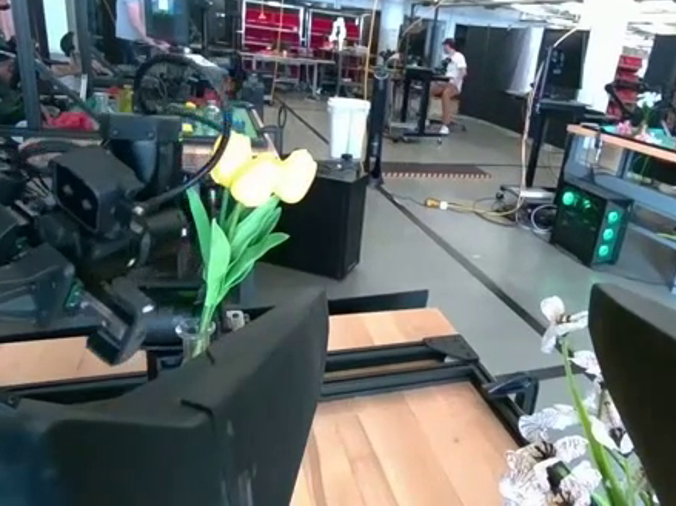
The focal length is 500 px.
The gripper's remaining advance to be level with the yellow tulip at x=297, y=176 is 32.8 cm.
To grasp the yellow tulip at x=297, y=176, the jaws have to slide left.
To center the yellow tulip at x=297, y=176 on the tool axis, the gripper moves 10.3 cm left and 5.6 cm down.
